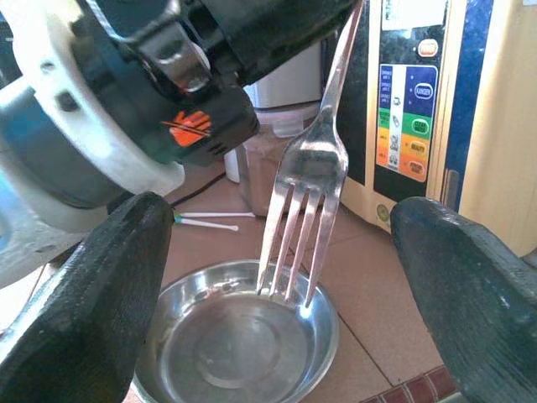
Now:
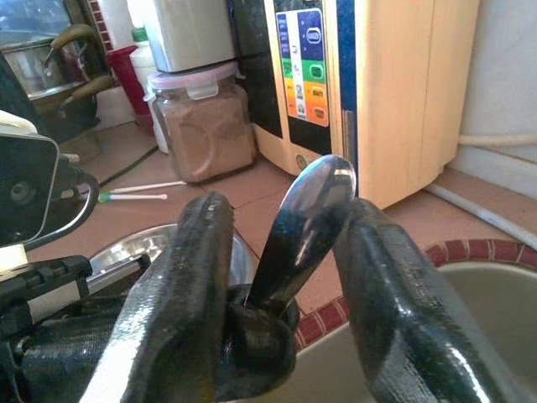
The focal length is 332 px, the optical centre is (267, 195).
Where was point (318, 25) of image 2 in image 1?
[431, 82]
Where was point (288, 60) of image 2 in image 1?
[386, 110]
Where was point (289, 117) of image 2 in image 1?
[377, 166]
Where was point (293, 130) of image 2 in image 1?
[378, 179]
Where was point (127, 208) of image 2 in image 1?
[196, 234]
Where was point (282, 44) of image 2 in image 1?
[382, 94]
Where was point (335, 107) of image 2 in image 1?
[437, 164]
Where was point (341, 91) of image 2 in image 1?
[447, 151]
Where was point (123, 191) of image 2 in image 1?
[193, 216]
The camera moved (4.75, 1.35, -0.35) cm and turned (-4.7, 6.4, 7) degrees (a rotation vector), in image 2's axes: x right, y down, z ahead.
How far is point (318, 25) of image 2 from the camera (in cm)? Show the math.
In image 1: (431, 82)
Lens distortion: small
With the camera's turn undone = (431, 82) rotated by (4.7, -6.4, -7) degrees = (376, 40)
Shift in x = 376 - 318 = 58 px
Pixels from centre = 376 - 267 = 109 px
Depth = (focal length · move right - pixels from centre · move ahead) / shift = (332 · 4.75 - 109 · (-0.35)) / 58 = (1577 - (-38.15)) / 58 = 1615.15 / 58 = 27.8 cm
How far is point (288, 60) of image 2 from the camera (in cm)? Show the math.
In image 1: (386, 110)
Lens distortion: small
With the camera's turn undone = (386, 110) rotated by (4.7, -6.4, -7) degrees = (336, 72)
Shift in x = 336 - 288 = 48 px
Pixels from centre = 336 - 267 = 69 px
Depth = (focal length · move right - pixels from centre · move ahead) / shift = (332 · 4.75 - 69 · (-0.35)) / 48 = (1577 - (-24.15)) / 48 = 1601.15 / 48 = 33.4 cm
